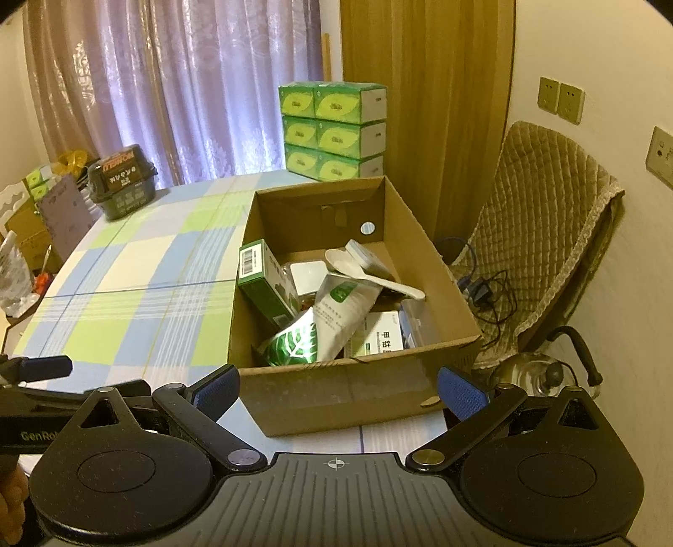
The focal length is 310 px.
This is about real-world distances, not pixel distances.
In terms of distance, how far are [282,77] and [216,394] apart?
1634 millimetres

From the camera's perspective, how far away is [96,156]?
1331 millimetres

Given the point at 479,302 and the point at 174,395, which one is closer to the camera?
the point at 174,395

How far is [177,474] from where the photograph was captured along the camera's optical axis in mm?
47

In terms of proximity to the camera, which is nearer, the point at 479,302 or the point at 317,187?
the point at 317,187

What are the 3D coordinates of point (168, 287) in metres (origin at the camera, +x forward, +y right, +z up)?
(0.507, -0.296, 0.008)

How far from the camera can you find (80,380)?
36.0cm

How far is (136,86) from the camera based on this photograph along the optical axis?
3.709ft

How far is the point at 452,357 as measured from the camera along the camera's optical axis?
246 mm

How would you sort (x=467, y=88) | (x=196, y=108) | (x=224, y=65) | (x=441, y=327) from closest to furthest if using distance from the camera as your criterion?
1. (x=441, y=327)
2. (x=467, y=88)
3. (x=224, y=65)
4. (x=196, y=108)

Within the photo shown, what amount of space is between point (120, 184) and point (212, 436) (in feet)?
2.844

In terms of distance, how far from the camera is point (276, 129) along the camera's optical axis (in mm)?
1490

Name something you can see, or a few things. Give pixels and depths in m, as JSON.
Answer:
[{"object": "quilted chair", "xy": [543, 236], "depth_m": 0.614}, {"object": "barcode", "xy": [250, 261], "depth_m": 0.321}, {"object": "open cardboard box", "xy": [337, 389], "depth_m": 0.255}, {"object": "white medicine box", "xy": [381, 337], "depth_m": 0.374}, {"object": "white spoon", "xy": [396, 286], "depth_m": 0.391}, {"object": "steel kettle", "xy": [543, 375], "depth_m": 0.482}]

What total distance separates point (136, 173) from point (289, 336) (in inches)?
27.73

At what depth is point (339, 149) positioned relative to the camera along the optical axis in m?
0.653

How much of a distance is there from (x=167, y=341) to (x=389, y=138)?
73.6cm

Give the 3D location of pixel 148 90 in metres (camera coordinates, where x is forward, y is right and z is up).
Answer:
(1.167, -0.959, 1.035)

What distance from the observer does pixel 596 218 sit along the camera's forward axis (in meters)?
0.433
